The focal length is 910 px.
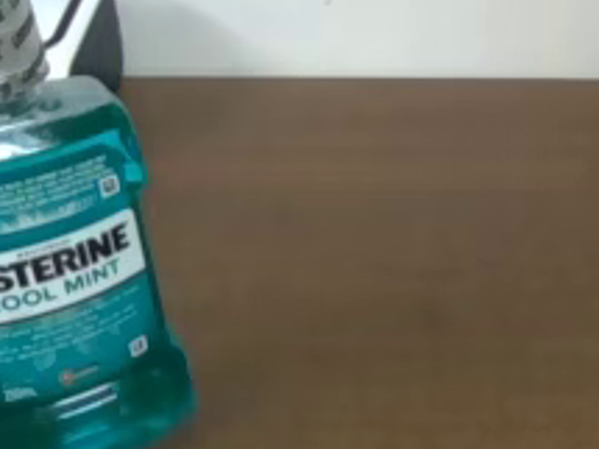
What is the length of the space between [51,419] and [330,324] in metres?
0.125

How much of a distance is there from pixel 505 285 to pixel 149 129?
269mm

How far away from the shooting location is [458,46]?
2.027 feet

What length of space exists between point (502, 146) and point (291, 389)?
0.235 metres

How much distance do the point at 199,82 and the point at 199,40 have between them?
2.9 cm

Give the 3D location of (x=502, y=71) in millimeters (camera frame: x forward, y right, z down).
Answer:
(623, 145, -109)

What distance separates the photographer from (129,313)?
0.317m

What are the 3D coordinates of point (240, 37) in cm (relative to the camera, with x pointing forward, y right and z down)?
(64.1, -3.7, -13.0)

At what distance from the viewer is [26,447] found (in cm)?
32.5

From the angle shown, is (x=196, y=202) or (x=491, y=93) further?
(x=491, y=93)

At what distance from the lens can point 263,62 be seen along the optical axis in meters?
0.648

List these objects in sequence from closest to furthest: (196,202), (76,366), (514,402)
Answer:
(76,366)
(514,402)
(196,202)

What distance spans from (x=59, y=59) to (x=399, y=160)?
19.5 cm

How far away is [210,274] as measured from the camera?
17.37 inches

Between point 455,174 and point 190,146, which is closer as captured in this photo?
point 455,174

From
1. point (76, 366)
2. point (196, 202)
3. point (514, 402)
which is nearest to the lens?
point (76, 366)

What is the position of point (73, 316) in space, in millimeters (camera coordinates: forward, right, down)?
(305, -69, 29)

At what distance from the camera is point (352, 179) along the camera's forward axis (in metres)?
0.508

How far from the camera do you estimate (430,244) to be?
0.448 m

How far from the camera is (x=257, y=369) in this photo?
14.94 inches

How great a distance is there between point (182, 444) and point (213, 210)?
0.560 ft

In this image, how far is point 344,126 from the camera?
1.871 ft

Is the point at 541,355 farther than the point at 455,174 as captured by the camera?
No
